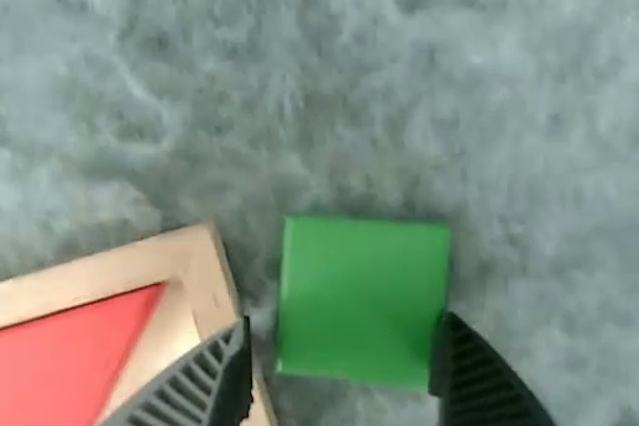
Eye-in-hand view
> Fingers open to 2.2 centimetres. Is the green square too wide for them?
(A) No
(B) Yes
B
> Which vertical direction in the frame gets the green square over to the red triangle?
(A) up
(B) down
B
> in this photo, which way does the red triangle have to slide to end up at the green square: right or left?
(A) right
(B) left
A
